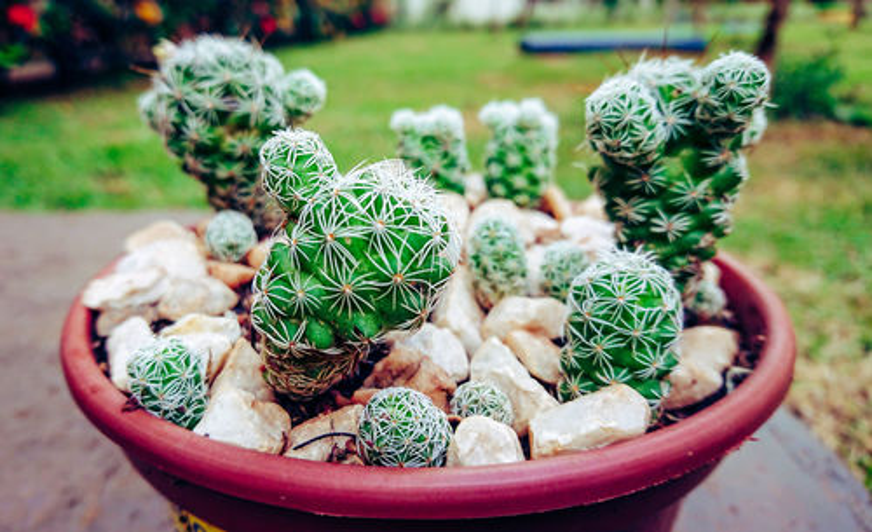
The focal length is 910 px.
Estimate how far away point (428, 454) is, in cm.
25.3
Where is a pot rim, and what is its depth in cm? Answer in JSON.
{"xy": [449, 484], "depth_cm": 22.9}
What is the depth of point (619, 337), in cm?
27.0
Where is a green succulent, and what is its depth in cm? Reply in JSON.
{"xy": [677, 154], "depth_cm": 30.4}
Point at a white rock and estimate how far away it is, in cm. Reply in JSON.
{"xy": [590, 421], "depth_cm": 25.7}
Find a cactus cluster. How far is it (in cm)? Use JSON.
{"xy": [342, 262], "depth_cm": 23.2}
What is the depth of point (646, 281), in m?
0.269
